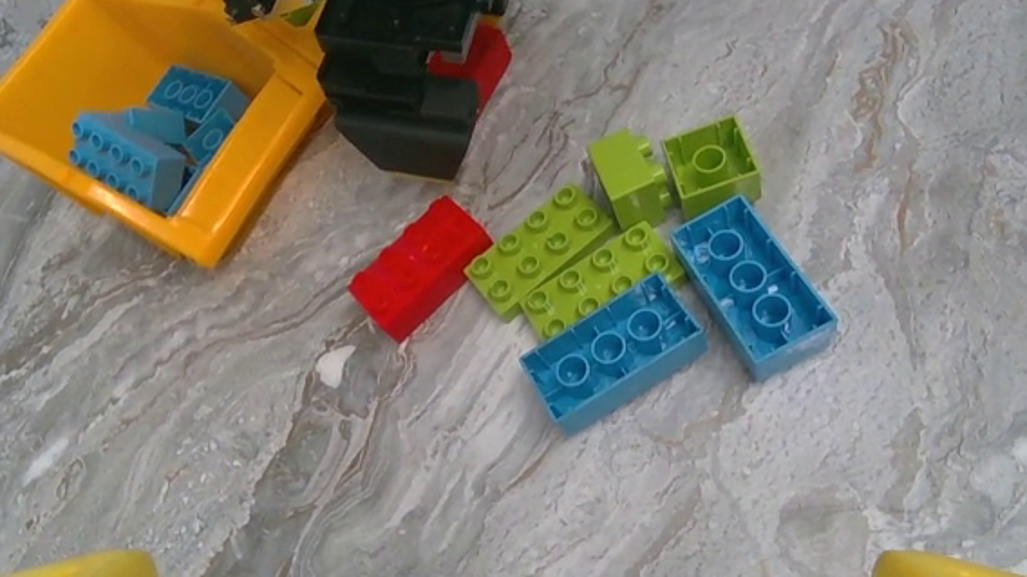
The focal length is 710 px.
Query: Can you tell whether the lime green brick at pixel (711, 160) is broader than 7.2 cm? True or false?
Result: false
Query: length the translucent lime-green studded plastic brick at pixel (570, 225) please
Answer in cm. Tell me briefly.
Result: About 6.2 cm.
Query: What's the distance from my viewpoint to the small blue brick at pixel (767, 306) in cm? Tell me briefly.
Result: Its depth is about 25.7 cm.
